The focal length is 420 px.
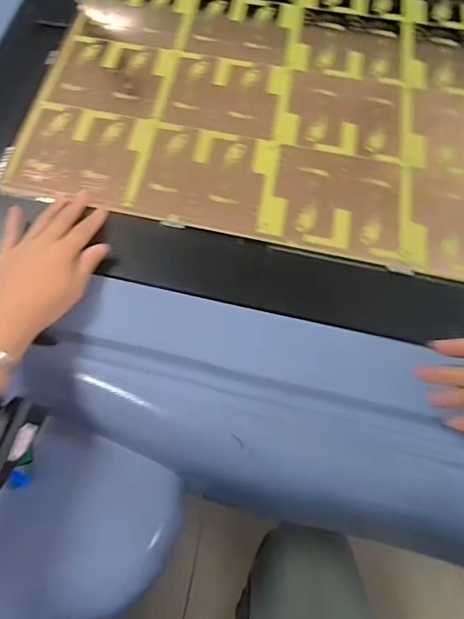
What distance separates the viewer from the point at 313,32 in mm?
535

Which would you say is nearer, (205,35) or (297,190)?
(297,190)

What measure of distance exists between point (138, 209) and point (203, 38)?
0.28 m

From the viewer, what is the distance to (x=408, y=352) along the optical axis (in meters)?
0.40

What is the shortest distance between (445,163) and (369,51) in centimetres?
18.5

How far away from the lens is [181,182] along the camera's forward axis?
0.46m

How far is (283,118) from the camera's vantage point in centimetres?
49.3

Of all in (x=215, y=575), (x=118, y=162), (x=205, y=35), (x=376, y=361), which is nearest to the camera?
(x=376, y=361)

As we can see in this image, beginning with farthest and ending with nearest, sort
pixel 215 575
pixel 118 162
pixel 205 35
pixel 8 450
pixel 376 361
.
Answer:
pixel 215 575 > pixel 205 35 > pixel 118 162 > pixel 376 361 > pixel 8 450

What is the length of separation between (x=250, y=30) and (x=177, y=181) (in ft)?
0.86

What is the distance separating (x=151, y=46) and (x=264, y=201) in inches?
10.85

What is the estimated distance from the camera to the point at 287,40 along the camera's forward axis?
52.5cm

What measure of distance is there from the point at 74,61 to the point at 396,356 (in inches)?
20.19

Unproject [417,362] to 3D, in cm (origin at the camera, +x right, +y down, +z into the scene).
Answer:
(15.2, 3.8, 39.2)

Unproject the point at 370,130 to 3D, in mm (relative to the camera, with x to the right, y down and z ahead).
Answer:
(165, -221, 502)

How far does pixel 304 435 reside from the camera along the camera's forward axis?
44.4 centimetres

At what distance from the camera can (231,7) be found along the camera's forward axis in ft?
1.76

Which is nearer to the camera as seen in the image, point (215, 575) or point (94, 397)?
point (94, 397)

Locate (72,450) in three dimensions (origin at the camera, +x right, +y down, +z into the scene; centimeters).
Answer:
(-15.7, 13.0, 42.3)

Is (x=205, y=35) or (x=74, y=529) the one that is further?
(x=205, y=35)

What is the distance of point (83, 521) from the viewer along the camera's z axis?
42.0cm

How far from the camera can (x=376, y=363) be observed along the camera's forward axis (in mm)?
412

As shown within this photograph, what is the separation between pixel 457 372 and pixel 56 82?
1.752ft
